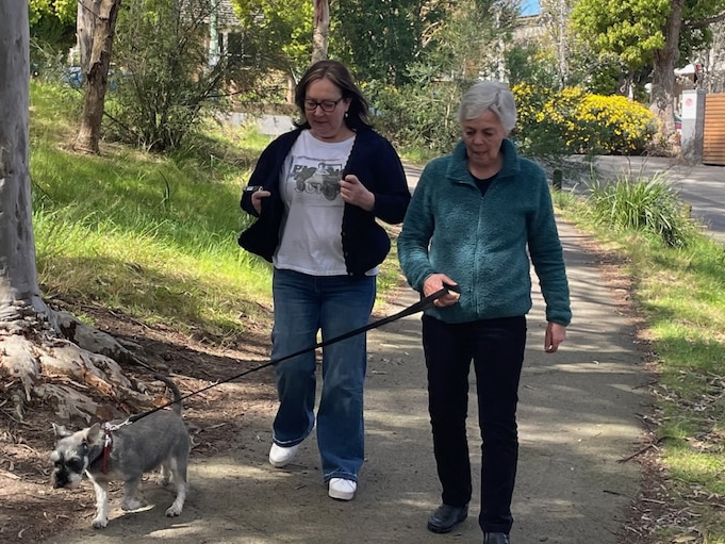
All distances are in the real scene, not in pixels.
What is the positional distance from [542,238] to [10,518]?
2.43 metres

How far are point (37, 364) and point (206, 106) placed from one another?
38.2ft

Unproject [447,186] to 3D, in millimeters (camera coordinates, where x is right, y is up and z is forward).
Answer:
(344, 344, 4057)

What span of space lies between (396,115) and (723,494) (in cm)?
2243

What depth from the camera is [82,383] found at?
5.48 metres

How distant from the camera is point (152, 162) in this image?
1485cm

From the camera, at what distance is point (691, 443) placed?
5.91 m

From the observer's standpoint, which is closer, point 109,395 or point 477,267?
point 477,267

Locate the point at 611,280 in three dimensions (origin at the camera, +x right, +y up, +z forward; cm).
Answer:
(300, -10, 1209)

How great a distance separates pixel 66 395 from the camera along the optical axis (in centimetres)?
519

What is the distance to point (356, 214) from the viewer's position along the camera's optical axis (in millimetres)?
4453

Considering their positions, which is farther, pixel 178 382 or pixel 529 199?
pixel 178 382

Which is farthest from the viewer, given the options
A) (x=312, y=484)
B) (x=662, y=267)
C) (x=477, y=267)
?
(x=662, y=267)

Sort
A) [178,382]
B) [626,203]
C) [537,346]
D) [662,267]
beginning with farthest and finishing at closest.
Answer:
[626,203], [662,267], [537,346], [178,382]

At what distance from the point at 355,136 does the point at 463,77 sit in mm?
19898

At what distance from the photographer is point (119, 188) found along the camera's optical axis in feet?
40.3

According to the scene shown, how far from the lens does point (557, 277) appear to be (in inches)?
160

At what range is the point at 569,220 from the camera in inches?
695

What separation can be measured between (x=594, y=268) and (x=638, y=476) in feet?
25.6

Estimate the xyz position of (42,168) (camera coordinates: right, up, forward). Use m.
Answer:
(-3.85, 1.24, 12.04)

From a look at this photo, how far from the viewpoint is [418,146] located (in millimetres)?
25329

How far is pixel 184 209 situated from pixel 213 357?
539 cm

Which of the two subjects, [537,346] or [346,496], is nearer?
[346,496]
